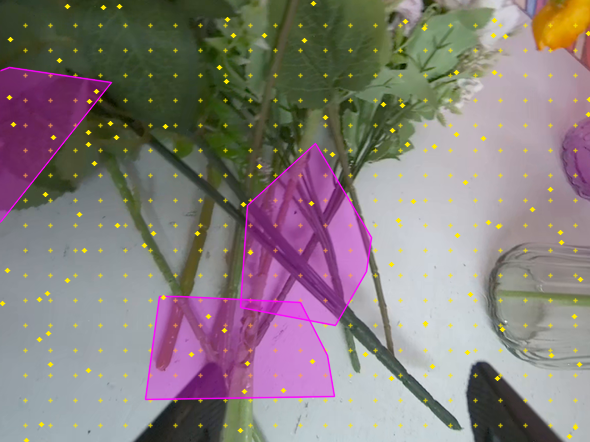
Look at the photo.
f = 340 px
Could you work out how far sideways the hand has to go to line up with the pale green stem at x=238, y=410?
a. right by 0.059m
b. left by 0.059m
b. left by 0.059m
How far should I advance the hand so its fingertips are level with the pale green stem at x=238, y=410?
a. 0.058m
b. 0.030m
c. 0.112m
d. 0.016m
a. 0.058m
